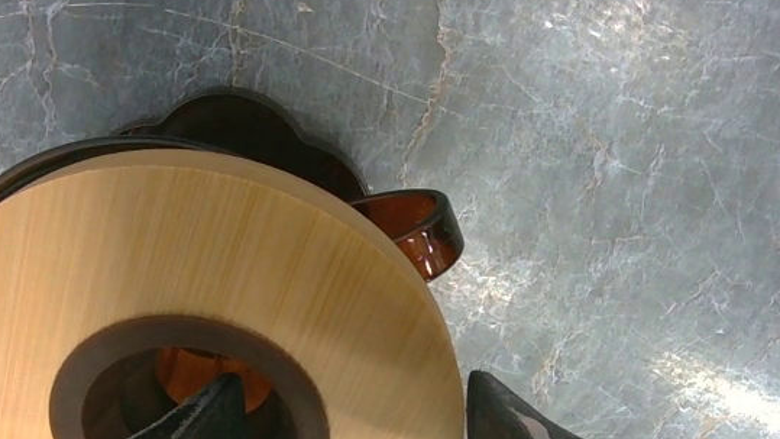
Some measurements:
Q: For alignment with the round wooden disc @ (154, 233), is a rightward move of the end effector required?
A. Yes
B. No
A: B.
